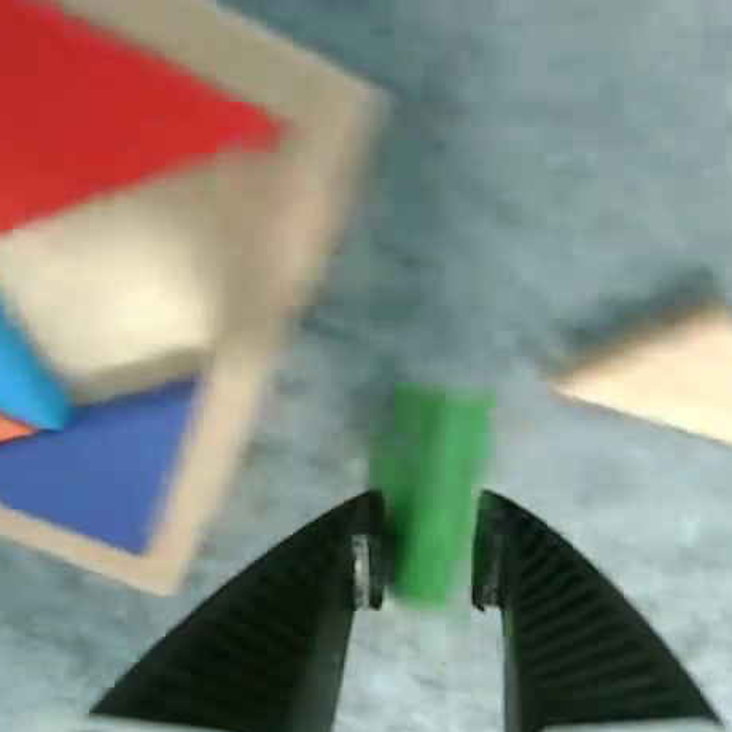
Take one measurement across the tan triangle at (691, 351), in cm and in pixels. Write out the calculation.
True size ≈ 2.3 cm
Endpoints: (669, 425), (705, 306)
Apparent size = sqrt((705 - 669)^2 + (425 - 306)^2) = 124 px
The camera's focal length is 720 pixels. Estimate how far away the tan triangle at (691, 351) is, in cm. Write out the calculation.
Depth = focal length * true size / apparent size = 720 * 2.3 / 124 = 13.4 cm
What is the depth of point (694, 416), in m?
0.130
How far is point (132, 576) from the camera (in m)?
0.160
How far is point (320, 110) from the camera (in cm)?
10.8
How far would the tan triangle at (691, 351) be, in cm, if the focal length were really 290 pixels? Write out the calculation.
Depth = focal length * true size / apparent size = 290 * 2.3 / 124 = 5.4 cm
